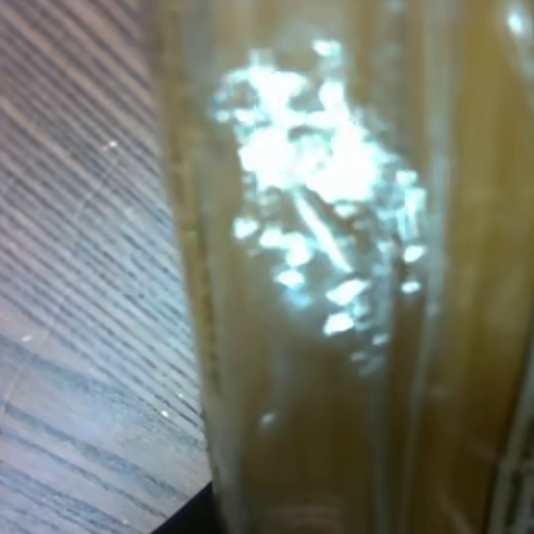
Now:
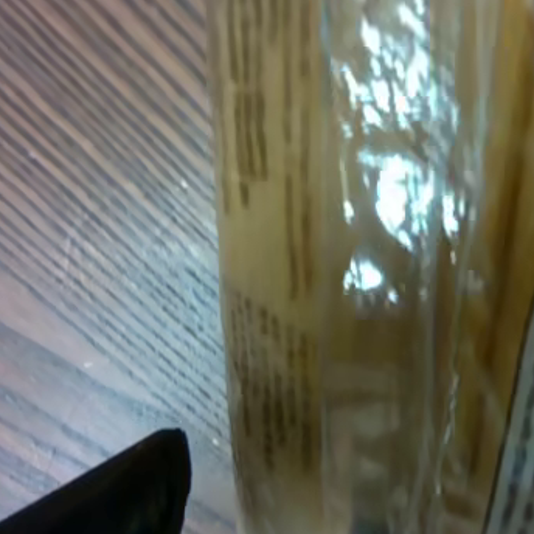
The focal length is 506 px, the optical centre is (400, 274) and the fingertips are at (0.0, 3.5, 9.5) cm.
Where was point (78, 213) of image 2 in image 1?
[2, 178]
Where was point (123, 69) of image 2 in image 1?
[36, 19]
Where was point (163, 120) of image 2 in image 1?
[85, 74]
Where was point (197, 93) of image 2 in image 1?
[123, 50]
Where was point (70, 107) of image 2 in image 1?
out of view
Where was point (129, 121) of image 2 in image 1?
[48, 77]
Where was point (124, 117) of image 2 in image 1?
[43, 72]
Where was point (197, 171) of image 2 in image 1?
[128, 131]
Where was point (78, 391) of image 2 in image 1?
[19, 368]
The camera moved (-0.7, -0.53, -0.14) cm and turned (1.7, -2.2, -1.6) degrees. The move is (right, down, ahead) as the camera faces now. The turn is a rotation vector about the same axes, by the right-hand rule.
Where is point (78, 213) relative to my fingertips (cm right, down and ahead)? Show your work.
Same point in image 1: (2, 178)
Lens distortion: small
Corrected for the turn = (2, 178) rotated by (-1.7, 2.2, 1.6) degrees = (37, 186)
Disparity in x = 37 - 78 = -41 px
Pixels from centre = 37 - 400 = -363 px
Depth = (focal length * move right - pixels from centre * move ahead) / disparity = (506 * (-0.7) - (-363) * (-0.14)) / (-41) = (-354.2 - 50.82) / (-41) = -405.02 / (-41) = 9.9 cm
Right of the camera = (x - centre x) * depth / focal length = (78 - 400) * 9.9 / 506 = -6.3 cm
Down from the camera = (y - centre y) * depth / focal length = (213 - 274) * 9.9 / 506 = -1.2 cm
Offset = (right, down, depth) - fingertips = (-6.3, -1.2, 9.9) - (0.0, 3.5, 9.5) = (-6.3, -4.7, 0.4) cm
Between the fingers? no
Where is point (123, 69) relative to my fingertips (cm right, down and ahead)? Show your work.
Same point in image 1: (36, 19)
Lens distortion: small
Corrected for the turn = (36, 19) rotated by (-1.7, 2.2, 1.6) degrees = (76, 34)
Disparity in x = 76 - 123 = -47 px
Pixels from centre = 76 - 400 = -324 px
Depth = (focal length * move right - pixels from centre * move ahead) / disparity = (506 * (-0.7) - (-324) * (-0.14)) / (-47) = (-354.2 - 45.36) / (-47) = -399.56 / (-47) = 8.5 cm
Right of the camera = (x - centre x) * depth / focal length = (123 - 400) * 8.5 / 506 = -4.7 cm
Down from the camera = (y - centre y) * depth / focal length = (69 - 274) * 8.5 / 506 = -3.4 cm
Offset = (right, down, depth) - fingertips = (-4.7, -3.4, 8.5) - (0.0, 3.5, 9.5) = (-4.7, -6.9, -1.0) cm
Between the fingers? no
